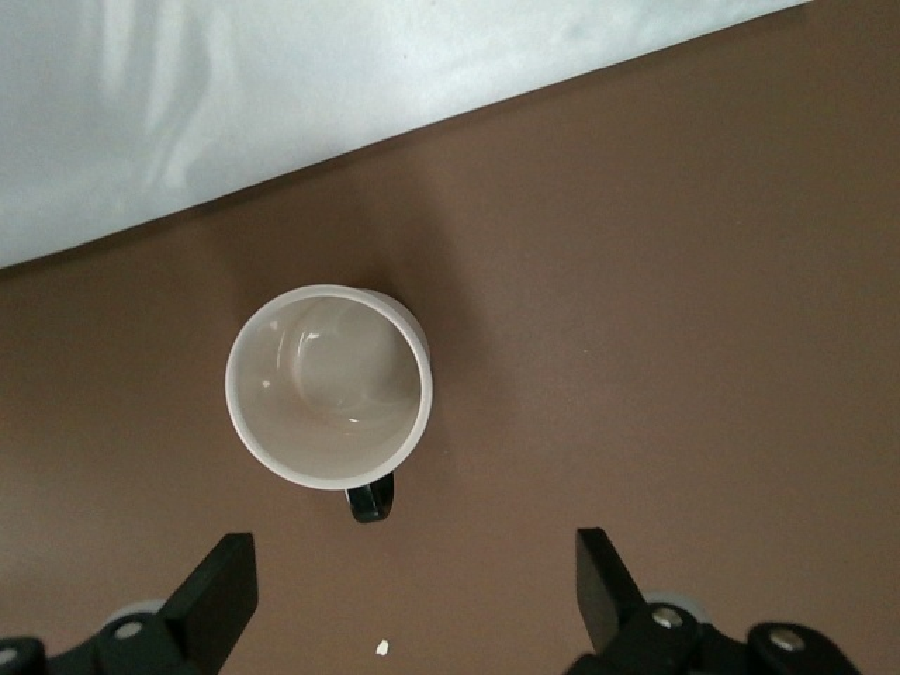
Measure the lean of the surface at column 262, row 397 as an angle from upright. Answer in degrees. 3°
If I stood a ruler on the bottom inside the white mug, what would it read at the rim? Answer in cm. 8 centimetres
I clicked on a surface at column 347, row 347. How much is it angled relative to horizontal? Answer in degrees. 1°
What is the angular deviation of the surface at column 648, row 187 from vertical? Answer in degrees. 90°
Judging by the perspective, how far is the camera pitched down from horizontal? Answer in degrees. 83°
